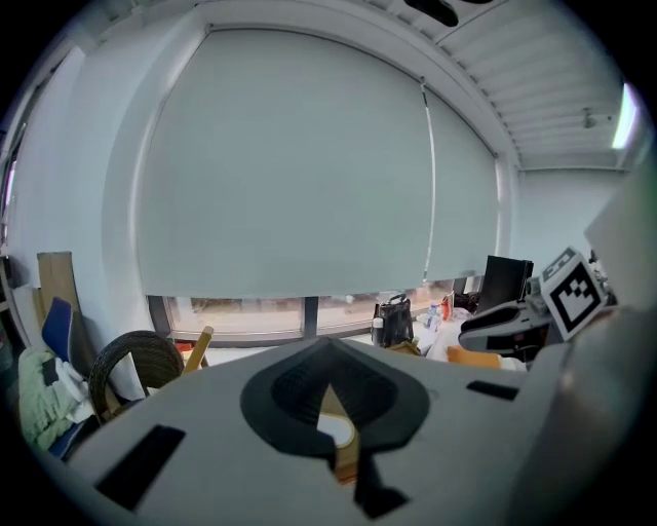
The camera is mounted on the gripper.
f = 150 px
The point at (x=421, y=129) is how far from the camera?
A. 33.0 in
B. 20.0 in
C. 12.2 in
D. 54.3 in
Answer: A
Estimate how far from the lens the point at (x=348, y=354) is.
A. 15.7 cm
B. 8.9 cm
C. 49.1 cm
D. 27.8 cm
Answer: B
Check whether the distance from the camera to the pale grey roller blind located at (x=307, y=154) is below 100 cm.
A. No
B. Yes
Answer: B
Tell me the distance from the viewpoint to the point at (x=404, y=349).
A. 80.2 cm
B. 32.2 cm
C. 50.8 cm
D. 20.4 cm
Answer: C
